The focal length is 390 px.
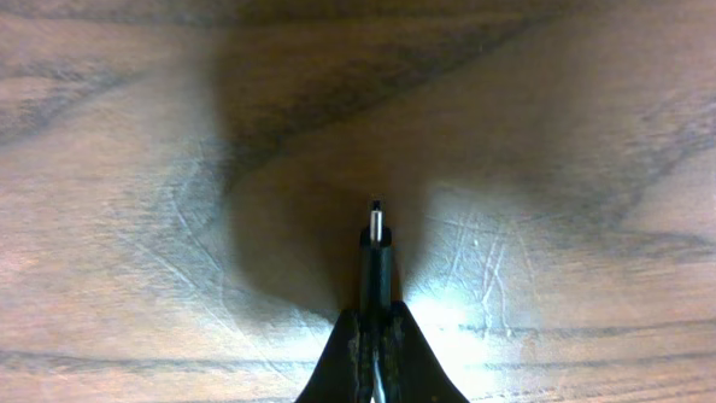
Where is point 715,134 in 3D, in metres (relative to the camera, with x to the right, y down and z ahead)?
(0.075, -0.014, 0.080)

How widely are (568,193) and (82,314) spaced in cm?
11.9

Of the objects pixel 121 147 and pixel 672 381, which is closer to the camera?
pixel 121 147

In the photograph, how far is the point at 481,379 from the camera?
0.107 meters

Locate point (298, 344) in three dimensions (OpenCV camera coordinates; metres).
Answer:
(-0.015, 0.037, 0.102)

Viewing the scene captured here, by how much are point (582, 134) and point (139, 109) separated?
0.091 metres

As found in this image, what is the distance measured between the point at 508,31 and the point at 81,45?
0.263 ft

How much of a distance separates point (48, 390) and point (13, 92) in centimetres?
8.1

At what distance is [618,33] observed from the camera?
7.2cm

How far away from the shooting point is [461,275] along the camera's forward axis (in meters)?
0.094

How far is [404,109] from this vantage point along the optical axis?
0.257 feet

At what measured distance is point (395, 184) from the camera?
0.084 metres

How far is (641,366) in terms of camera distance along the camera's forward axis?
0.348 feet

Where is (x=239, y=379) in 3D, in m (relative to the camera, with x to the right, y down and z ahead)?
(-0.032, 0.048, 0.106)

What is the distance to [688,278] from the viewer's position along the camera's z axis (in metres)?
0.095

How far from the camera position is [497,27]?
0.237 ft

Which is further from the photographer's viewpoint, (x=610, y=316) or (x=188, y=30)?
(x=610, y=316)

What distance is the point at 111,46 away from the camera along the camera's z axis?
7.3cm

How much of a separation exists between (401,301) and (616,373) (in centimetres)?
6.6

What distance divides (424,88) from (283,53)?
1.10 inches
